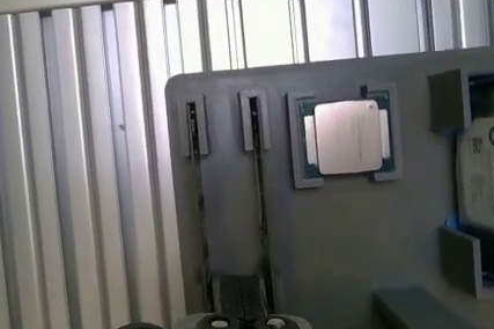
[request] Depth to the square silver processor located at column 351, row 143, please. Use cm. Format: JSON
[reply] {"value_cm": 26.7}
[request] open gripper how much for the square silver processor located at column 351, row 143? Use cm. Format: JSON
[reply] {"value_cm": 4.7}
